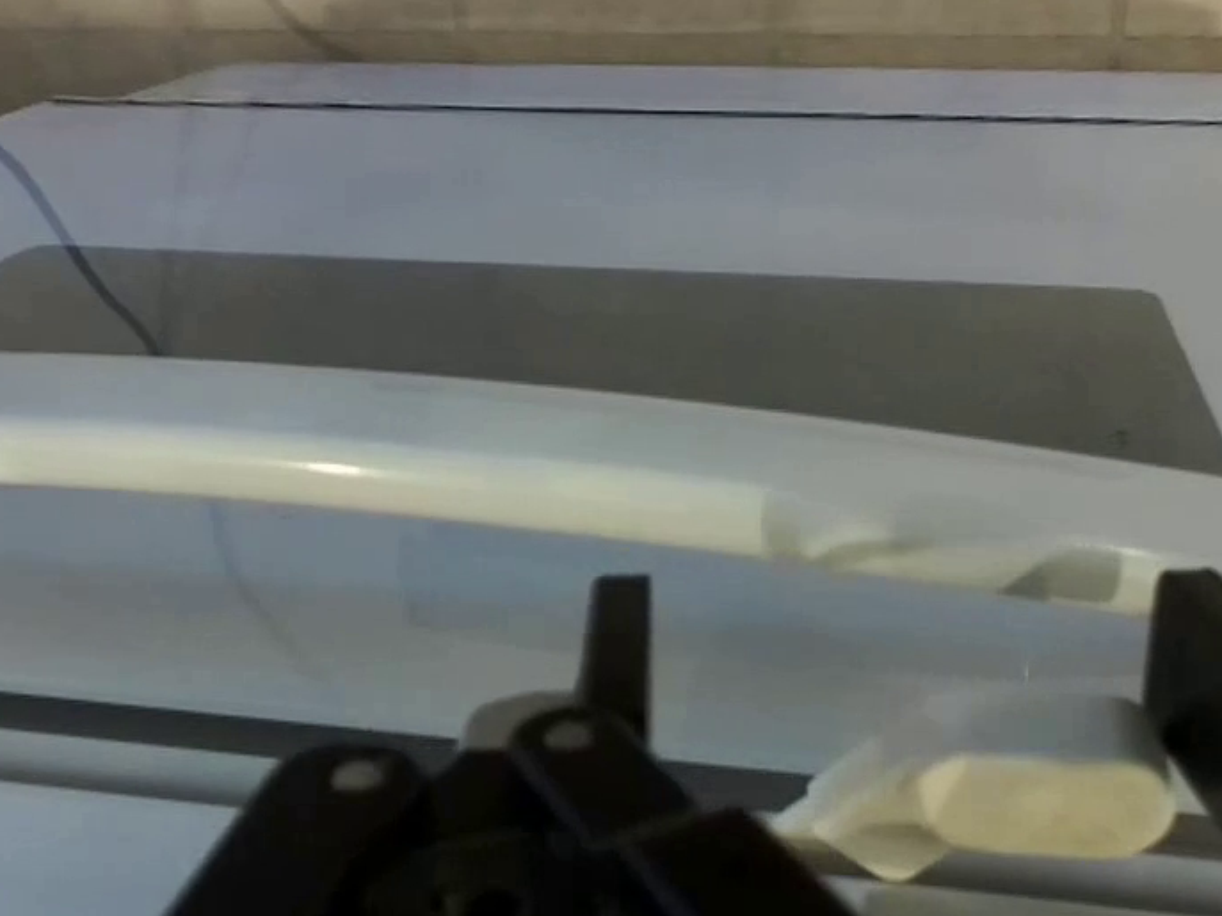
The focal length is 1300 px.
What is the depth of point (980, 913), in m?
0.175
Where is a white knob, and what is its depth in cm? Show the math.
Position in the image: (1048, 810)
Opposite edges: (797, 801), (1165, 763)
Apparent size = sqrt((1165 - 797)**2 + (801 - 763)**2) = 370 px
Physical size ~ 4.8 cm
Depth = focal length * physical size / apparent size = 1300 * 4.8 / 370 = 16.9 cm
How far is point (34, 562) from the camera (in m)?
0.280
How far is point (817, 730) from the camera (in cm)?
22.4
